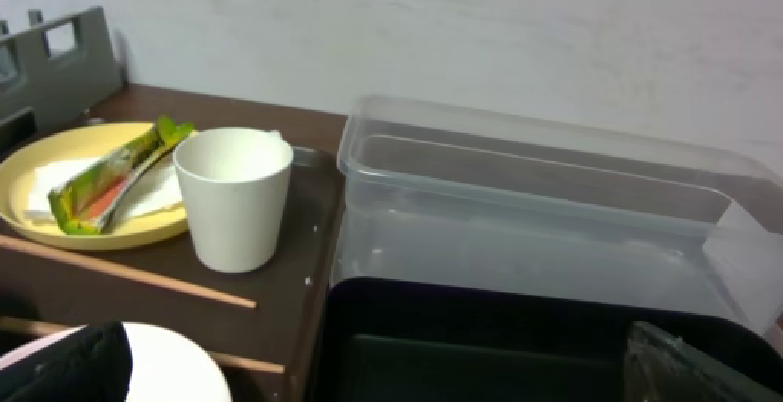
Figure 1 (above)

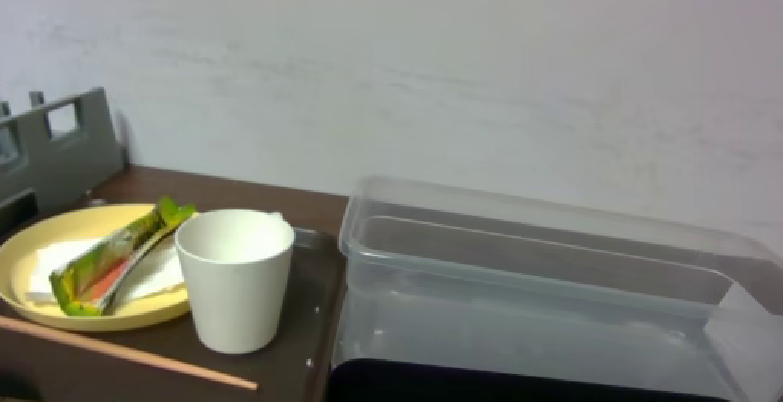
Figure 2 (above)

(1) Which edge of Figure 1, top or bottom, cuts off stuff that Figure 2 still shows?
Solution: top
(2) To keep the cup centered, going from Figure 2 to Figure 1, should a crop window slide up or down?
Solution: up
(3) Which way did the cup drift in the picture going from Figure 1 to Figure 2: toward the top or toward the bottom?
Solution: toward the bottom
